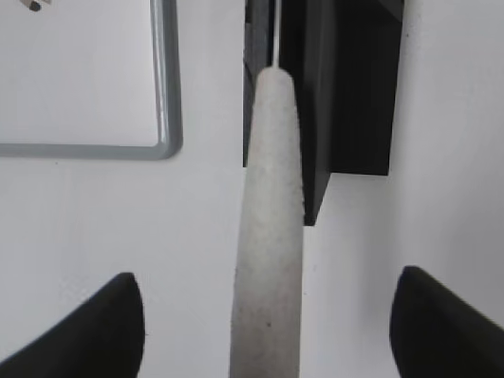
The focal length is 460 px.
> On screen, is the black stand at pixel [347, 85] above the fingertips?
yes
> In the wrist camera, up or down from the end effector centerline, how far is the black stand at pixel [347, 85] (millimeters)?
33 up
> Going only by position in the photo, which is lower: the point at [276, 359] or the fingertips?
the point at [276, 359]
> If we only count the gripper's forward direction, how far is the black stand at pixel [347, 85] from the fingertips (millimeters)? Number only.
141
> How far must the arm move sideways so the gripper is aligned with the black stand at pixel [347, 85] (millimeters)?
43 right
